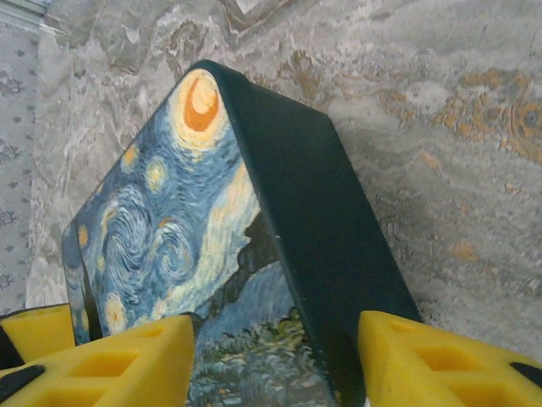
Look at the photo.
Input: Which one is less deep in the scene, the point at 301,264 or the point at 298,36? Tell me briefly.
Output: The point at 301,264, I think.
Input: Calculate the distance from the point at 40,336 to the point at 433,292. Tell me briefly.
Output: About 0.230 metres.
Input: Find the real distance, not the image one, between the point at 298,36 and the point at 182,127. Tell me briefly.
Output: My estimate is 0.101 metres.
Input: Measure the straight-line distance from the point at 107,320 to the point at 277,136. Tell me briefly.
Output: Around 0.129 metres.
